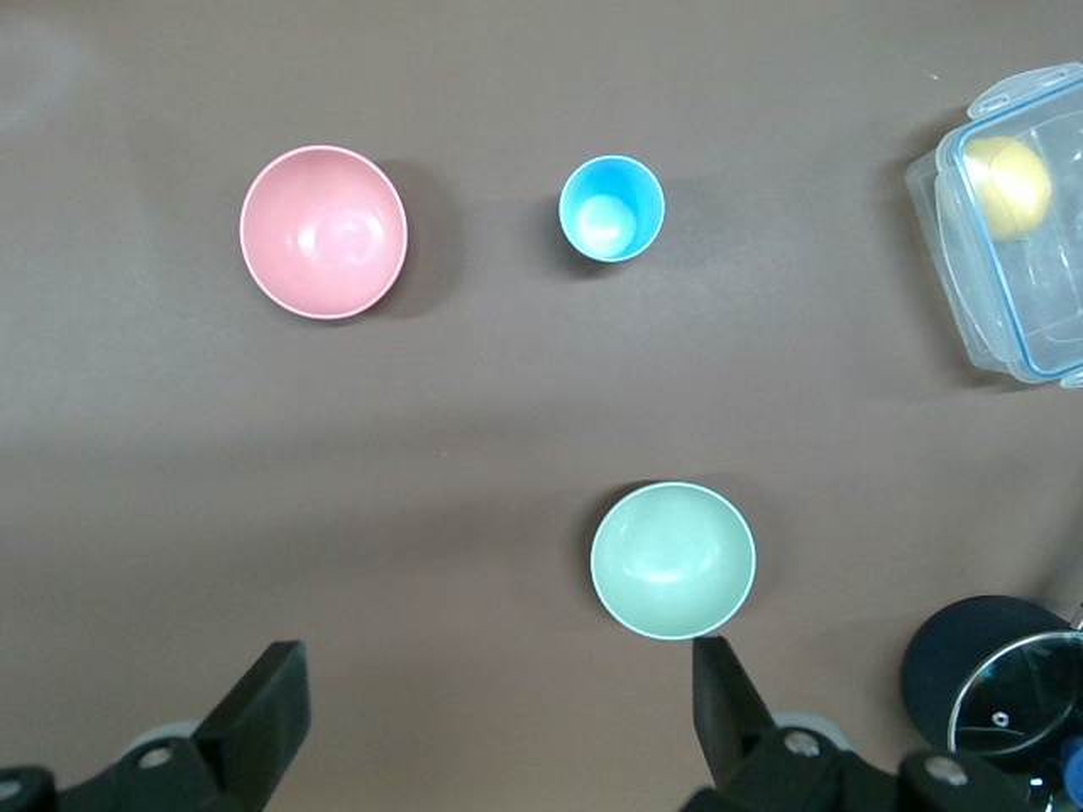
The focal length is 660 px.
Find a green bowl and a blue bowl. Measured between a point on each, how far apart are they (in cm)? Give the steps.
Green bowl: pixel (674, 548), depth ≈ 58.2 cm
Blue bowl: pixel (611, 198), depth ≈ 54.8 cm
Difference in the image plane ≈ 30.6 cm
Depth difference = 58.2 - 54.8 = 3.4 cm
Distance = √(difference in the image plane² + depth difference²) = √(30.6² + 3.4²) = 30.8 cm
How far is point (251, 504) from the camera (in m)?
0.597
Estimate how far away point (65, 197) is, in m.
0.569
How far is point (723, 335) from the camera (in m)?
0.562
